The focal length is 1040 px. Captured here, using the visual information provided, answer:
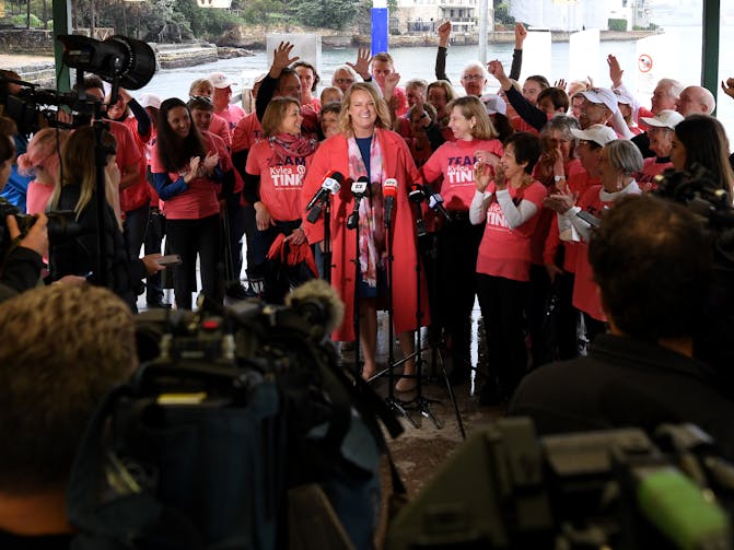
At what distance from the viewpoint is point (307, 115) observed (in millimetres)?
6727

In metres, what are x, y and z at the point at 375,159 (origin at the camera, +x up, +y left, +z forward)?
(0.60, -0.05, 5.42)

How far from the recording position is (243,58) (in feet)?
30.3

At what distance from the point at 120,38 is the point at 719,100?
17.9ft

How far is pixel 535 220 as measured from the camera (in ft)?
16.5

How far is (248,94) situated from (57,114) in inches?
193

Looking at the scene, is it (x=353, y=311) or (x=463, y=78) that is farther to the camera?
(x=463, y=78)

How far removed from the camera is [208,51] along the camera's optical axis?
9.23m

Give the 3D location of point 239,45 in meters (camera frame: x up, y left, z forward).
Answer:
(2.04, 1.14, 9.26)

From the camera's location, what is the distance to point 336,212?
543 cm

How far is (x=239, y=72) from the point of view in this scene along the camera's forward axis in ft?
29.9

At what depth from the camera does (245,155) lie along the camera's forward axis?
6868 millimetres

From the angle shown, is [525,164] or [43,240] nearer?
[43,240]

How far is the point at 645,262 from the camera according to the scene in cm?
194

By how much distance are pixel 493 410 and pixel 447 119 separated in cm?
220

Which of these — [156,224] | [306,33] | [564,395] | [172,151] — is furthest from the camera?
[306,33]

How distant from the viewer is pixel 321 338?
5.74 ft

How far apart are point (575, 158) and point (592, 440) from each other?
4750mm

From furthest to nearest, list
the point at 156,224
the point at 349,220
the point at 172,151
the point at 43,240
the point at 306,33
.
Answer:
the point at 306,33 > the point at 156,224 > the point at 172,151 > the point at 349,220 > the point at 43,240

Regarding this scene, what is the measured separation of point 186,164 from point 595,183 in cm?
260

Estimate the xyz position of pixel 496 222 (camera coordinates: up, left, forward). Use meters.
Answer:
(0.25, -0.62, 5.05)

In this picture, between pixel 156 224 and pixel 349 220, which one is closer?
pixel 349 220

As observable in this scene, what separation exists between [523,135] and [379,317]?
266cm
